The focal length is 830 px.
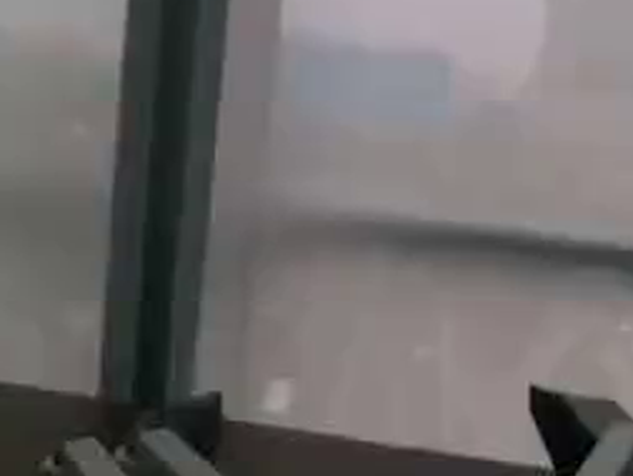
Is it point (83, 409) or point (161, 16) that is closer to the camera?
point (83, 409)

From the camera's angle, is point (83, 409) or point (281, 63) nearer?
point (83, 409)

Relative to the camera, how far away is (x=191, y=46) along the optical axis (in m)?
0.824

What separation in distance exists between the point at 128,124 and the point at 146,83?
0.045 m

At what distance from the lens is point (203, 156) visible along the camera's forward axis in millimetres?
843

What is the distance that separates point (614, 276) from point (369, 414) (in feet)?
0.953

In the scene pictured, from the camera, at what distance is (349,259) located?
85.7 centimetres

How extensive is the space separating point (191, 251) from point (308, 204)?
0.129 m

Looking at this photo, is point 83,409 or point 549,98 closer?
point 83,409

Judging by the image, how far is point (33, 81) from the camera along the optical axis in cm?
84.9

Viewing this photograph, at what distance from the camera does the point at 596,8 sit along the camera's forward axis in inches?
31.43

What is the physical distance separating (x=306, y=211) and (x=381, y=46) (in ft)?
0.600

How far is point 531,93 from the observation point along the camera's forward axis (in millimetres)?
816

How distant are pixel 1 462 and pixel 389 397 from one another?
1.387 feet

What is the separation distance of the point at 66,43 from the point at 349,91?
0.949 ft

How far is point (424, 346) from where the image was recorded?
862 millimetres

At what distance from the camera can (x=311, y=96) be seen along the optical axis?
32.95 inches

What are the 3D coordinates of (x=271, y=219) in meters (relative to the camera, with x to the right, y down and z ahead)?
(-0.046, -0.020, 0.859)

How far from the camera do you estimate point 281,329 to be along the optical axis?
2.867 ft

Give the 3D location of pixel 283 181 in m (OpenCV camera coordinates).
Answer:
(-0.033, -0.058, 0.852)

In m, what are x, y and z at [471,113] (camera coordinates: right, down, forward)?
(0.156, -0.124, 0.825)
